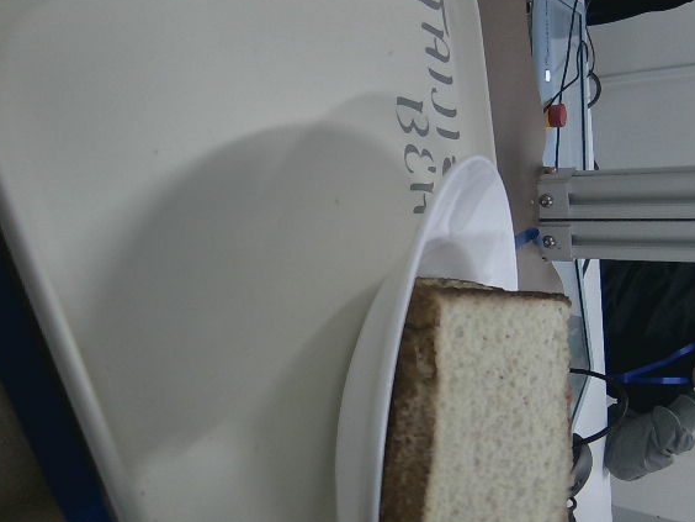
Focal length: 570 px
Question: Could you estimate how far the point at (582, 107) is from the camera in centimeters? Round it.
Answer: 87

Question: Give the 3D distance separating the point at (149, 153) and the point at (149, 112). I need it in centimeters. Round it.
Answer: 1

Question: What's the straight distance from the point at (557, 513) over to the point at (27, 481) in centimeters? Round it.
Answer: 19

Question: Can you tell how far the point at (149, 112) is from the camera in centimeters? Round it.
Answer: 15

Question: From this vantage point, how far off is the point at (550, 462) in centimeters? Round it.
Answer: 23

